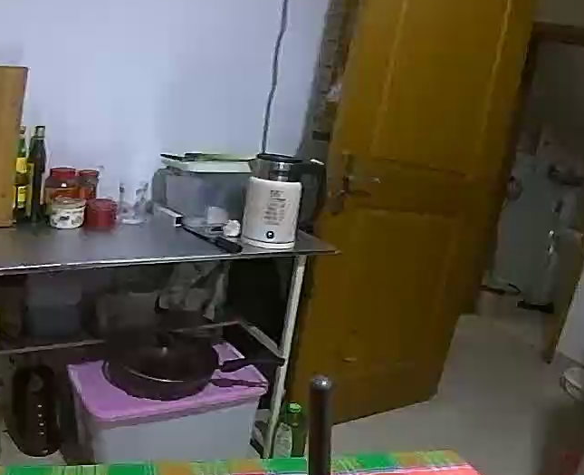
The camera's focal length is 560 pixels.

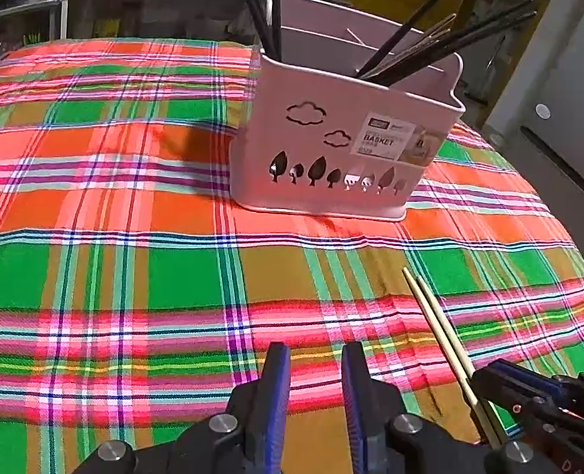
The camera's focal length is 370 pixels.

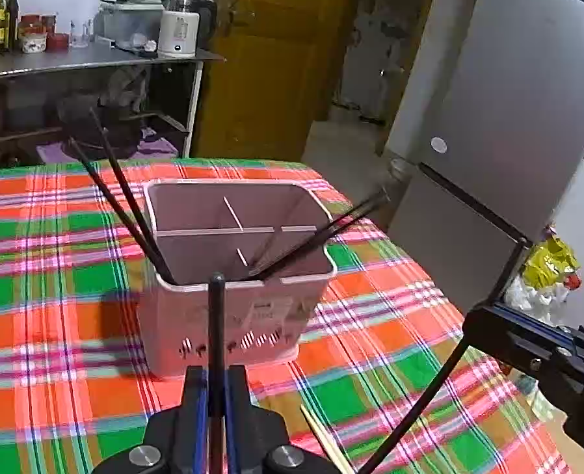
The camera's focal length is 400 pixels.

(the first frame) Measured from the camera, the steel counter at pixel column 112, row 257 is 1.24 meters away.
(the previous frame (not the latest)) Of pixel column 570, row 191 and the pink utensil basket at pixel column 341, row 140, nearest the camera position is the pink utensil basket at pixel column 341, row 140.
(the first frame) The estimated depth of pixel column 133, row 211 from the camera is 1.64 meters.
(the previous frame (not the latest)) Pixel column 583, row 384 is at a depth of 0.16 meters.
